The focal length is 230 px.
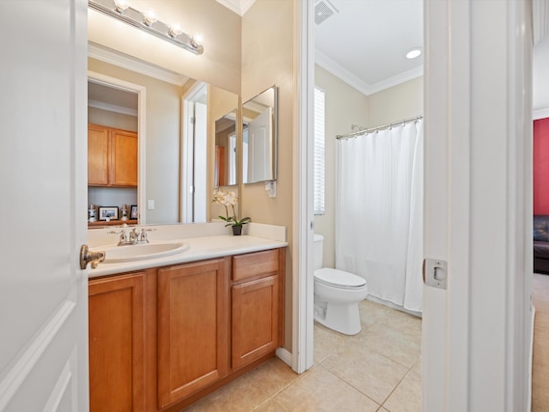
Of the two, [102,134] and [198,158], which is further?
[198,158]

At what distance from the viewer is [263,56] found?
1.84m

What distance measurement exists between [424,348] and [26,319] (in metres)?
0.84

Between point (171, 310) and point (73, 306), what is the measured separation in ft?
2.12

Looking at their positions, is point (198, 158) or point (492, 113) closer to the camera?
point (492, 113)

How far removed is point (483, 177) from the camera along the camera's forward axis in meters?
0.52

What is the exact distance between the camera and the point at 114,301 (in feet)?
3.30

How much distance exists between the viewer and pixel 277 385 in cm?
143

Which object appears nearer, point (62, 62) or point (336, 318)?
point (62, 62)

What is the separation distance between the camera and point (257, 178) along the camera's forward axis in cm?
187

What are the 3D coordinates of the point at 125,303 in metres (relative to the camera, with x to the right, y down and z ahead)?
(-0.65, 0.43, 1.03)

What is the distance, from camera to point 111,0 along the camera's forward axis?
1439 millimetres

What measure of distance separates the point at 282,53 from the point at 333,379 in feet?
7.27

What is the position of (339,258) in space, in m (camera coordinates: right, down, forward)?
(0.81, 0.65, 2.93)

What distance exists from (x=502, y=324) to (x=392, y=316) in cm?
211

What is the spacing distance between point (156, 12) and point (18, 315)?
2.04 metres

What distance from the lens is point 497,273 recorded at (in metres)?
0.51

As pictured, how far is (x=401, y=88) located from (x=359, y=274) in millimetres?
2331

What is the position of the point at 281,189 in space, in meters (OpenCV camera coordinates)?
(0.05, -0.12, 1.68)

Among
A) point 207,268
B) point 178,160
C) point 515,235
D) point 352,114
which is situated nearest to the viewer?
point 515,235

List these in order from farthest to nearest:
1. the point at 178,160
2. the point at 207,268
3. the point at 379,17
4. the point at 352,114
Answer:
1. the point at 352,114
2. the point at 379,17
3. the point at 178,160
4. the point at 207,268

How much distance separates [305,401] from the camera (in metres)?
1.32

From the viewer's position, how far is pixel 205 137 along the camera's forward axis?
6.26ft
